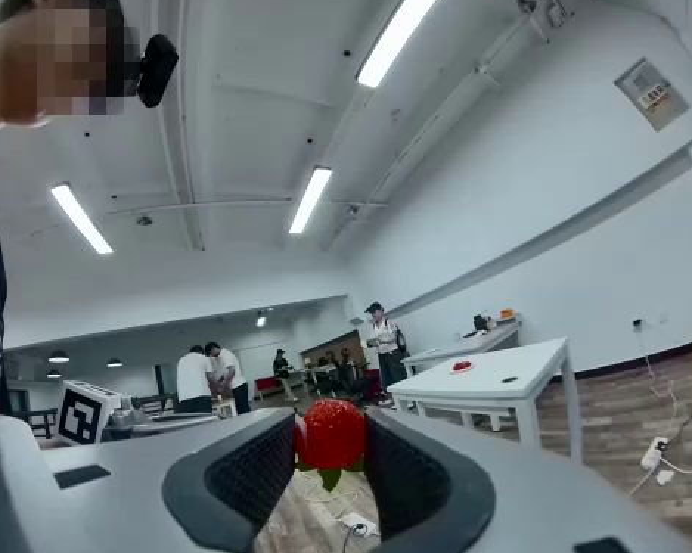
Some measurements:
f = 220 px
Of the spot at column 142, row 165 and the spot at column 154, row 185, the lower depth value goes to the spot at column 142, row 165.
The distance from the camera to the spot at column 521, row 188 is 191 cm.
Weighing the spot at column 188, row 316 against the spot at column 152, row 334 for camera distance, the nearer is the spot at column 188, row 316.
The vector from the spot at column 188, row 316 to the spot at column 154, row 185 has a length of 215 cm.
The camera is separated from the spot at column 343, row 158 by 287 cm.
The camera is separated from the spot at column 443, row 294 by 312 cm.
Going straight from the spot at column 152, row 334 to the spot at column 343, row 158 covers 621 cm.
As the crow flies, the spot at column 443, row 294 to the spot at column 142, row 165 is 435 cm.
